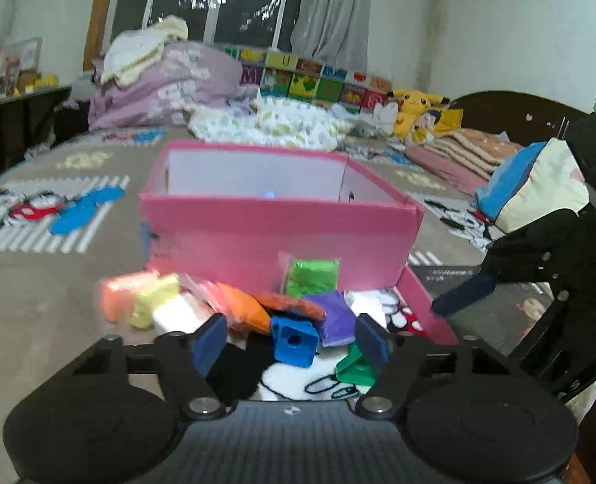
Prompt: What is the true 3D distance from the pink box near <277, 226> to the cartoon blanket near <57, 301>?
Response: About 232 millimetres.

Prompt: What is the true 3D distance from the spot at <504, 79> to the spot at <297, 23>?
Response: About 1254 millimetres.

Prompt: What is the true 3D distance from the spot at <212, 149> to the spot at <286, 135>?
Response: About 593 millimetres.

